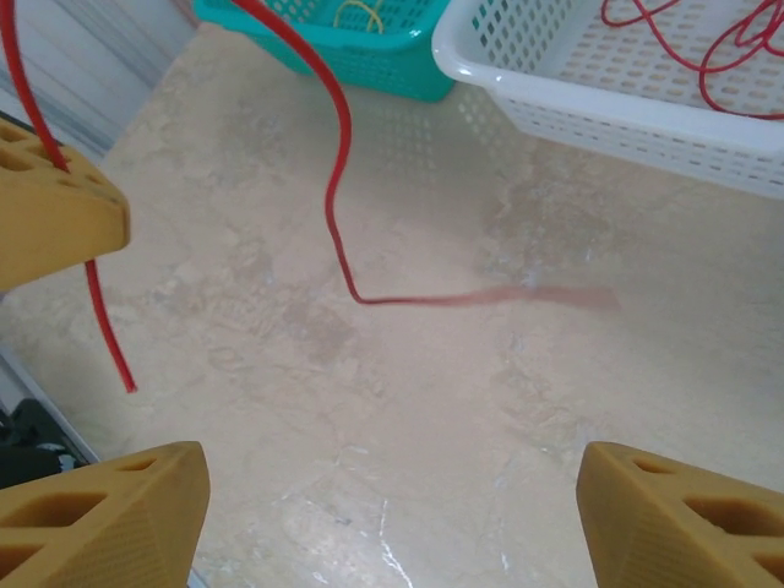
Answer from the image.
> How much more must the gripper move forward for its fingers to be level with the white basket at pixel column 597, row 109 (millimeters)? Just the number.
196
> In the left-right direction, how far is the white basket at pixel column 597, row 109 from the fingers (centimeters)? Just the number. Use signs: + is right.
10.4
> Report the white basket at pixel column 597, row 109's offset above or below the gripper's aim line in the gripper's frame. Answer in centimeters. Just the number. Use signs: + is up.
4.5
